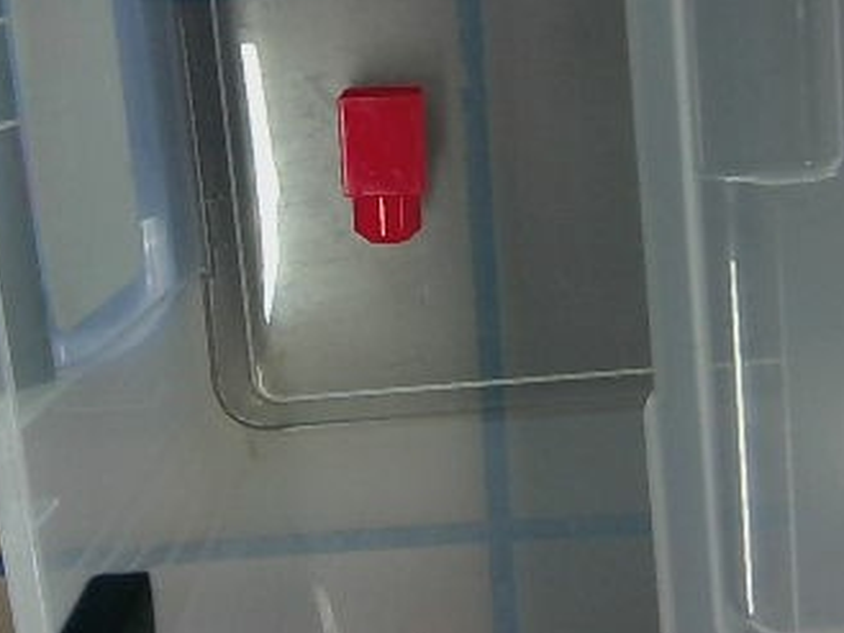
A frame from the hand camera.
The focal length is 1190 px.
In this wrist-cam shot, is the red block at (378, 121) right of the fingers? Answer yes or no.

no

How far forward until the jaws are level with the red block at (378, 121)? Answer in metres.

0.28 m

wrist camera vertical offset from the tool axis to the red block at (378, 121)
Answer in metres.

up: 0.04 m

